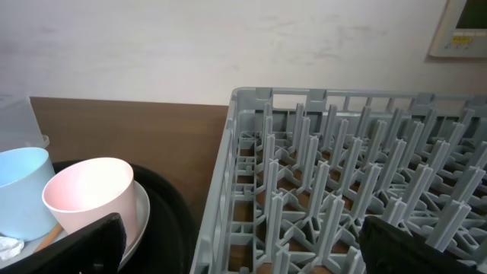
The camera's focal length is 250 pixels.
Q: Give the along-axis distance from the fingertip plane to the round black tray at (163, 255). (Unit: meters) A rough figure will do. Tell me briefly.
A: That'd be 0.11 meters.
Q: Approach-axis distance from fingertips to the blue cup at (27, 221), please. (Unit: meters) A rough figure will do. Tell me briefly.
A: 0.12 meters forward.
Q: Need to align with the round black tray at (163, 255): what's my horizontal and vertical correction? (Unit: meters) A rough figure will do. Answer in a sentence.
A: Move 0.08 meters to the left and 0.16 meters down to align with the round black tray at (163, 255).
Q: Please say distance from gripper finger tip until the plate at (142, 205). (Unit: meters) A rough figure will do. Tell me briefly.
A: The gap is 0.21 meters.
